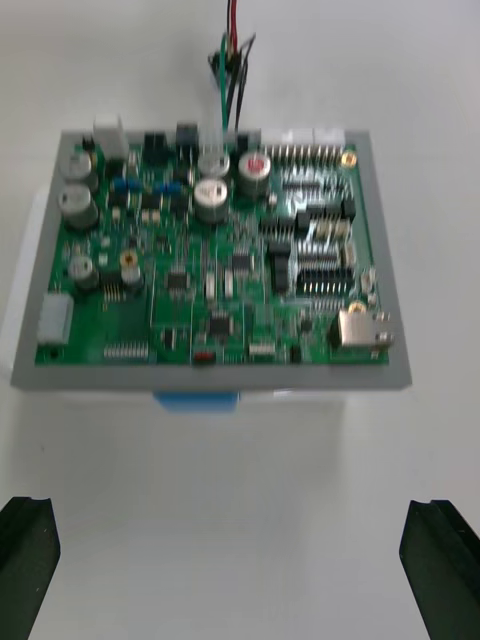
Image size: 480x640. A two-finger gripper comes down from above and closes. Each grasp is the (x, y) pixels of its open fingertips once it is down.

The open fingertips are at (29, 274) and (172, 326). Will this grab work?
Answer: No

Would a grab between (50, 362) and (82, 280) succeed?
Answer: No

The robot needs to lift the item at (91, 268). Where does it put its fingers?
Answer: [[91, 318], [120, 243]]

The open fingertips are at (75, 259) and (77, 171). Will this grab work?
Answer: No

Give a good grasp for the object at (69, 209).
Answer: [[33, 232], [128, 191]]

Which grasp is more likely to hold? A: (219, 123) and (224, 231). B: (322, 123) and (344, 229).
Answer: A

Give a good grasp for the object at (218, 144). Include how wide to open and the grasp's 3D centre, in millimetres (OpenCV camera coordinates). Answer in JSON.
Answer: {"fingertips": [[245, 120], [248, 210]], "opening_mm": 64, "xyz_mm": [7, -91, 225]}

